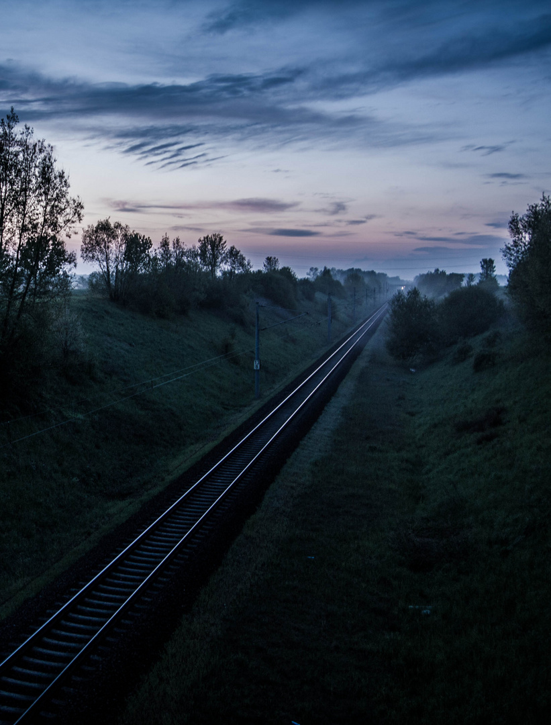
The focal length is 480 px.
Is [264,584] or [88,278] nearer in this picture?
[264,584]

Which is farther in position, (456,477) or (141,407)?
(141,407)

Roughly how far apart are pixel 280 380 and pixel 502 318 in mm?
24897

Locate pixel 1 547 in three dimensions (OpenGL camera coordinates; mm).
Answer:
(-7153, -4818, -12539)

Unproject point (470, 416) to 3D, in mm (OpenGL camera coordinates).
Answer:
(9557, -2644, -23547)

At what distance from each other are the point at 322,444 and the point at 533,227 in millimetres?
22186

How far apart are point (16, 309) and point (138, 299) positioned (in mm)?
22869

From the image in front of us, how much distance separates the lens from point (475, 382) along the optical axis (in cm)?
2994

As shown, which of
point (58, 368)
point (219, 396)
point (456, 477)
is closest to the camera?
point (456, 477)

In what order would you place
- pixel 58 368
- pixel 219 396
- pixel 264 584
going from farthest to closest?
pixel 219 396
pixel 58 368
pixel 264 584

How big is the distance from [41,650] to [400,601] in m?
7.14

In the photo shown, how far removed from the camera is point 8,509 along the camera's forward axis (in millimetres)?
13867

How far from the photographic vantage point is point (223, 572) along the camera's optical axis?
11.3 meters

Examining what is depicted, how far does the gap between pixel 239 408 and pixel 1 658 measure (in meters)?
22.0

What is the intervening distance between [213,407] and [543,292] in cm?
1917

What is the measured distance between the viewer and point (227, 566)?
11562 mm

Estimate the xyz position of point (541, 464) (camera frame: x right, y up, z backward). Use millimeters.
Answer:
(8163, -3115, -14742)

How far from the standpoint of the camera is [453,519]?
14352mm

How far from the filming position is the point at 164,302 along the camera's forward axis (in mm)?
42344

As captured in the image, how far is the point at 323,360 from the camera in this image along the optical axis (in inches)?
1908

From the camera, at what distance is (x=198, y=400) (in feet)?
94.3

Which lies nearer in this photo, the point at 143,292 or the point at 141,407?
the point at 141,407

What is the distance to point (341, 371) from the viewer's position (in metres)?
41.1
